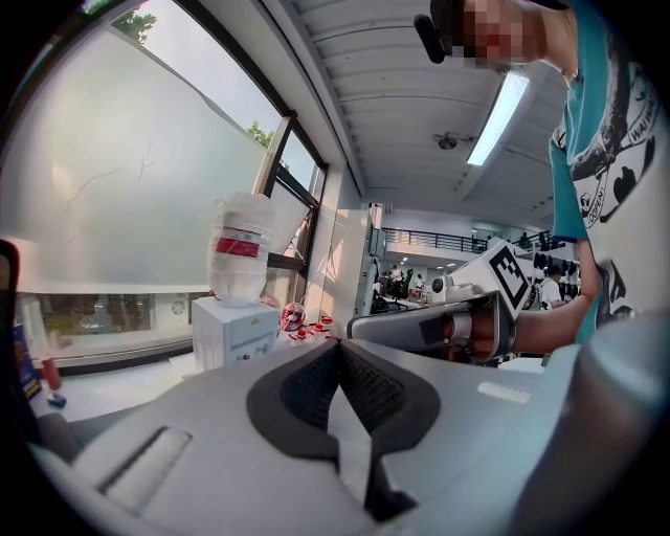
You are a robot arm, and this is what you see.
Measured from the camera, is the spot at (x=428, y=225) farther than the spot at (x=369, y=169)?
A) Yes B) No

A

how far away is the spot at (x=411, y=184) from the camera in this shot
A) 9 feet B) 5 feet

A

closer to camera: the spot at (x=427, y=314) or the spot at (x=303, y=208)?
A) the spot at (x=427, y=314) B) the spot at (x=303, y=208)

A

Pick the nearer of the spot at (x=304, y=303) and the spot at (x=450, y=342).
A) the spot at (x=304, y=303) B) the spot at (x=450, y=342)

B

